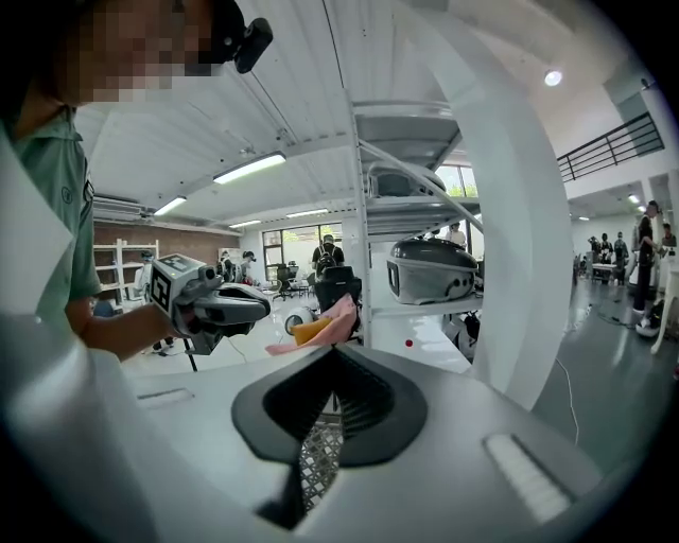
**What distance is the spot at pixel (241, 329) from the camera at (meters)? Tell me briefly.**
It's roughly 0.23 metres from the lens.

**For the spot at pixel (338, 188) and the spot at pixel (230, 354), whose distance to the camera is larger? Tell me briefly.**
The farther one is the spot at pixel (338, 188).

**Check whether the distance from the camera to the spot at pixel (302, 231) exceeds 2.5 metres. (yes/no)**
yes

